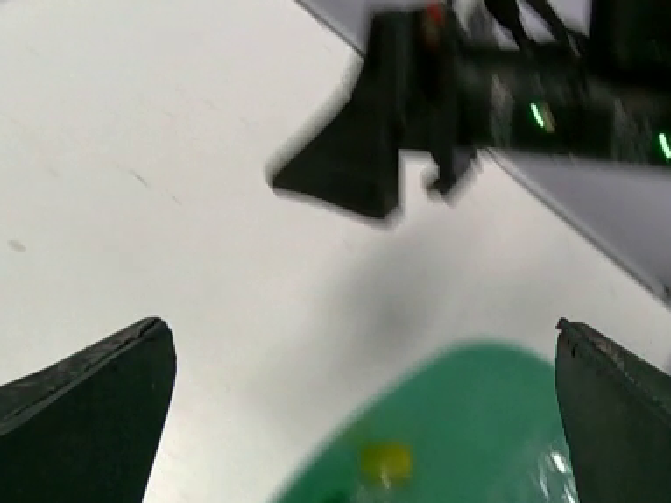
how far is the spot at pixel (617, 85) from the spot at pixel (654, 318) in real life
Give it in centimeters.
43.9

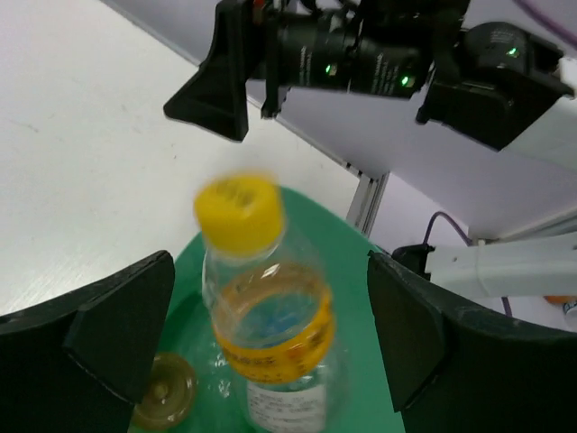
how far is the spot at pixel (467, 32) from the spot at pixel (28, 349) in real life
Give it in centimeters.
31.0

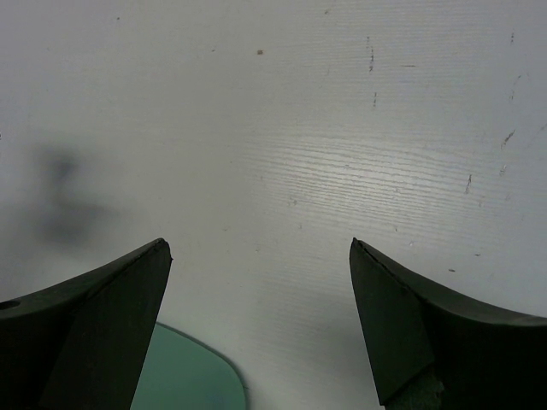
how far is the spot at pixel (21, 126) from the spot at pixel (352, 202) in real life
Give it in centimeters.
46.4

